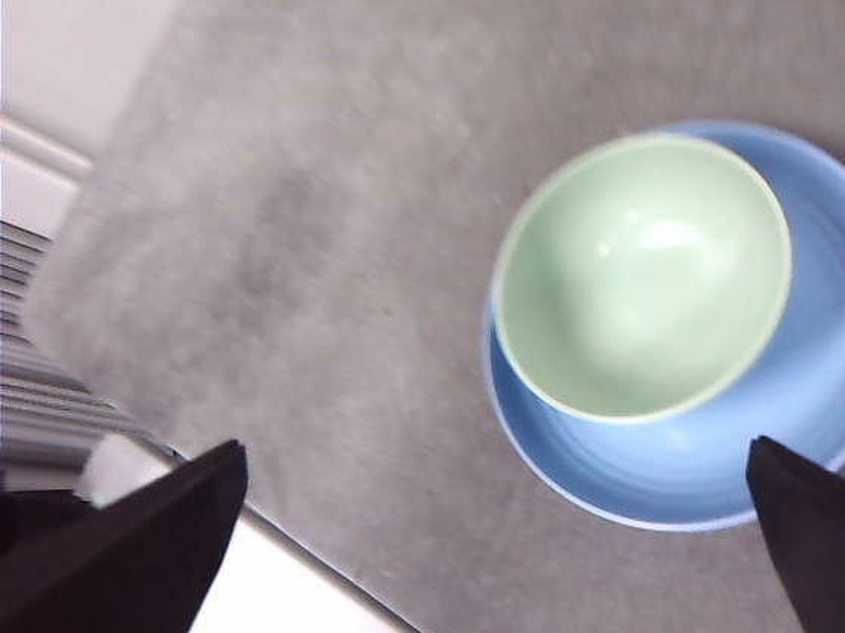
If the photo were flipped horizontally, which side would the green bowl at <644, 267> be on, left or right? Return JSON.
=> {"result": "left"}
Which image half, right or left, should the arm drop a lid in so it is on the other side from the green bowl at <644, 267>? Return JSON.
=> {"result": "left"}
